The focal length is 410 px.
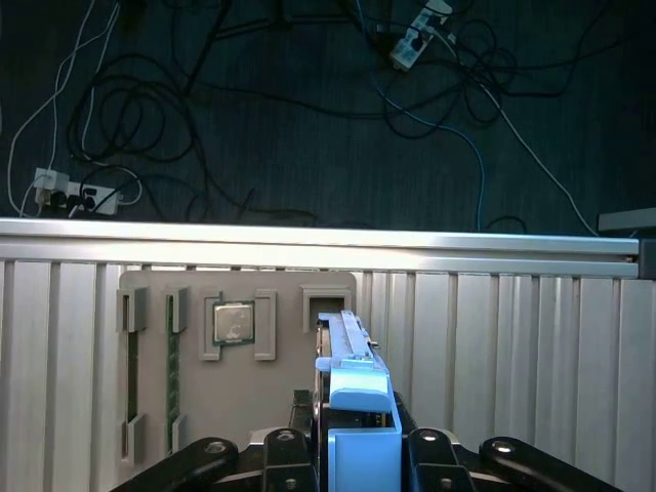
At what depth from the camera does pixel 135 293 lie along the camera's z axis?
1.097 ft

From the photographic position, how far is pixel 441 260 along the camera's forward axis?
377mm

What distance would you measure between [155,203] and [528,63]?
1.208 meters

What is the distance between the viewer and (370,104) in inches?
48.02

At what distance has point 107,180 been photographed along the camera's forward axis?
46.74 inches

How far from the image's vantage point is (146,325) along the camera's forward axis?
1.156 ft

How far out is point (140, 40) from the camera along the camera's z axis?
1.194 metres

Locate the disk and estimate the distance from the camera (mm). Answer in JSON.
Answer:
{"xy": [354, 395], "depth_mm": 124}

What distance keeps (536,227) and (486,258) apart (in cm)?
99.4

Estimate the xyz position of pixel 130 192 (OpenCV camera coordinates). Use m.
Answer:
(-0.582, -0.175, 1.188)

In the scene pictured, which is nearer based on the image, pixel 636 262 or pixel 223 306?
pixel 223 306

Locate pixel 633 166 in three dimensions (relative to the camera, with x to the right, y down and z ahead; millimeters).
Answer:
(954, -265, 1250)

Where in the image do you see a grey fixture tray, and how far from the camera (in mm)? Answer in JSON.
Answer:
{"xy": [154, 296], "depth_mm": 353}

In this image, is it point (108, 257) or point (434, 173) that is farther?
point (434, 173)

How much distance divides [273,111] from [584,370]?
41.78 inches

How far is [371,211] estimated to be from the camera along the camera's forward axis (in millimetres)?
1216

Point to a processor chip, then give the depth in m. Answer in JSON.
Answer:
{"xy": [233, 324], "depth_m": 0.349}

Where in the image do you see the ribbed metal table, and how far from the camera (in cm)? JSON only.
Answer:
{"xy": [513, 349], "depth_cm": 37.9}

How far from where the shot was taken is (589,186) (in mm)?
1246

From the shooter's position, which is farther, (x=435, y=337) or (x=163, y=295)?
(x=435, y=337)

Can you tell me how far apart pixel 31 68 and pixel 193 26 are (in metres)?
0.496
